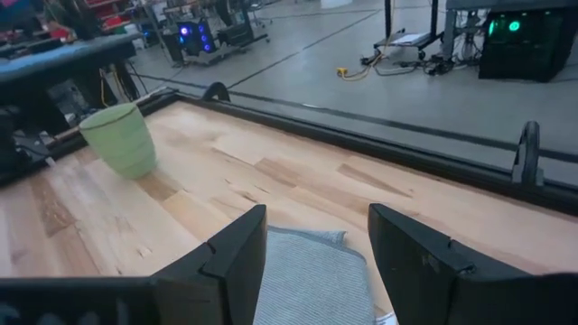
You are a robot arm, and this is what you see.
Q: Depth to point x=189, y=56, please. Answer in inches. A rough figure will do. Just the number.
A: 184
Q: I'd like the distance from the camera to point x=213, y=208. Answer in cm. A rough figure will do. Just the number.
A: 38
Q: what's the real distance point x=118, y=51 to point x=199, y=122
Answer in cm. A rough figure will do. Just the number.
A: 63
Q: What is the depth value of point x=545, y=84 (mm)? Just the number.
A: 2001
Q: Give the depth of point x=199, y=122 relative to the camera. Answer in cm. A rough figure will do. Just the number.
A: 62
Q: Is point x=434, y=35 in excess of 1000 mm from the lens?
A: Yes
